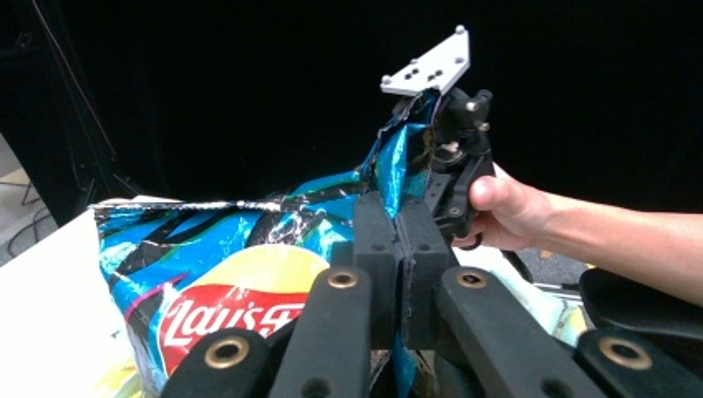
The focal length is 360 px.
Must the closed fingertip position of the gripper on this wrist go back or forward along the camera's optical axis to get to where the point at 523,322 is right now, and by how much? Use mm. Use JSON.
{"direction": "back", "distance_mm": 53}

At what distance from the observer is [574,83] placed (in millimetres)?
1139

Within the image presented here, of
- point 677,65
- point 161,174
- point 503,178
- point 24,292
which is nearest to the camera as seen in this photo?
point 503,178

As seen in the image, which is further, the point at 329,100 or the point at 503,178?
the point at 329,100

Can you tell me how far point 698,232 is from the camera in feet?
1.013

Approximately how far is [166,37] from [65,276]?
3.633 feet

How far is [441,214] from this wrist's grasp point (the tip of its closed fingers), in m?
0.125

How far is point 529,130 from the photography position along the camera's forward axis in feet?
4.063

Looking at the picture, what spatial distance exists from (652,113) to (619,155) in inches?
6.22

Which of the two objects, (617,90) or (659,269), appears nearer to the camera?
(659,269)

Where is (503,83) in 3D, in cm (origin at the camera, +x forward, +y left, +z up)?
(116.4, -49.2, 37.6)

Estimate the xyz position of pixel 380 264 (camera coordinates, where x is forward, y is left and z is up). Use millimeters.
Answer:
(82, -7, -15)

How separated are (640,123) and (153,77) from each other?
1.702 meters

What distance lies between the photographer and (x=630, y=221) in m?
0.313

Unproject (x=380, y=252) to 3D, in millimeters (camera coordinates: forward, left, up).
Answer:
(82, -6, -12)

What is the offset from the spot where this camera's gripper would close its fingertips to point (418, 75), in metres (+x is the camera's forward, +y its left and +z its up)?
(0.135, -0.037, 0.093)

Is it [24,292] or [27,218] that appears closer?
[24,292]

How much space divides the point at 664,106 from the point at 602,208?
1.184 meters

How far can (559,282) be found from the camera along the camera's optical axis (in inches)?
52.65

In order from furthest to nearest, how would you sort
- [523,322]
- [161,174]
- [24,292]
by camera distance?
[161,174], [24,292], [523,322]

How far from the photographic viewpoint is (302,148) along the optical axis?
4.537ft

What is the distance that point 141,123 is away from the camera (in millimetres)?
1402

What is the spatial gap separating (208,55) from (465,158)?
1243 millimetres

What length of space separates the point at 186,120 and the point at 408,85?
1.344 meters

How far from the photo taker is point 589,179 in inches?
51.76

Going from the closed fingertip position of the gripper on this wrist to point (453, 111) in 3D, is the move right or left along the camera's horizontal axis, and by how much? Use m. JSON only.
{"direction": "right", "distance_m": 0.057}

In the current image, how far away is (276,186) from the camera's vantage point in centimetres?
149.5
